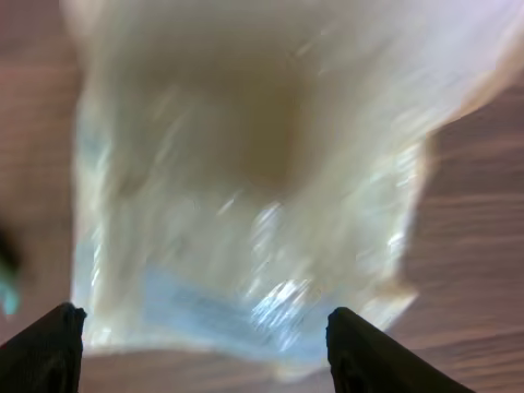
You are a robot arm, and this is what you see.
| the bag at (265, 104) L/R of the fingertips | right |
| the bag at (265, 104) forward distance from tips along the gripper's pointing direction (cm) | 6.8 |
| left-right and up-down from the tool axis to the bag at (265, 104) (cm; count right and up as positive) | (2.0, 4.6) |
